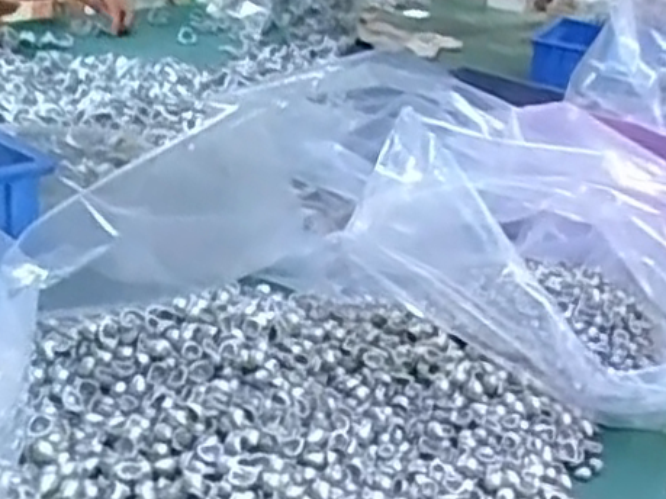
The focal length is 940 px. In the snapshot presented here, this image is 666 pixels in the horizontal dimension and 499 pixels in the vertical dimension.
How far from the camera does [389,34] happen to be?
150.8 cm

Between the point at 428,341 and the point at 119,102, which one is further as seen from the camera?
the point at 119,102

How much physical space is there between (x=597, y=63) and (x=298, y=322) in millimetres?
562

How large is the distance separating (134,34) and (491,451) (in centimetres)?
100.7

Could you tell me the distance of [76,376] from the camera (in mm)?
494

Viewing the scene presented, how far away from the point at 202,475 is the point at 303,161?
1.095ft

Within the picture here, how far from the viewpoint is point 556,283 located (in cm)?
59.1

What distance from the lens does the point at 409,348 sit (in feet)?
1.852

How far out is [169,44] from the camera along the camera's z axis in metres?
1.343

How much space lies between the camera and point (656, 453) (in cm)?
51.7

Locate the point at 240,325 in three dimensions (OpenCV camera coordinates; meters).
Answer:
(-0.050, 0.042, 0.521)

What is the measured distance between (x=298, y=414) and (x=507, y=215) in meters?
0.199

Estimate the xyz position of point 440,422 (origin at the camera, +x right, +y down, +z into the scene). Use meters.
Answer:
(0.059, 0.095, 0.511)

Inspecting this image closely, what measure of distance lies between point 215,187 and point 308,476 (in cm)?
35.9

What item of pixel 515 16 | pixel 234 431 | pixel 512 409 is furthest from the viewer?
pixel 515 16

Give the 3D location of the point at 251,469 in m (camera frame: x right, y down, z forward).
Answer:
(-0.037, 0.101, 0.437)

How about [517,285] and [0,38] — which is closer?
[517,285]

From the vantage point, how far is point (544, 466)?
48.5 centimetres

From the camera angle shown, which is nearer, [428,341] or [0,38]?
[428,341]

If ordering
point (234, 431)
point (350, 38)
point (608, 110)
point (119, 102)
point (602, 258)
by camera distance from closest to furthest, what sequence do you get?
point (234, 431) < point (602, 258) < point (608, 110) < point (119, 102) < point (350, 38)

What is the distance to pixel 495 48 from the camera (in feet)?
4.915

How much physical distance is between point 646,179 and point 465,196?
0.329 metres

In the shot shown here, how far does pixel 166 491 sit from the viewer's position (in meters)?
0.425
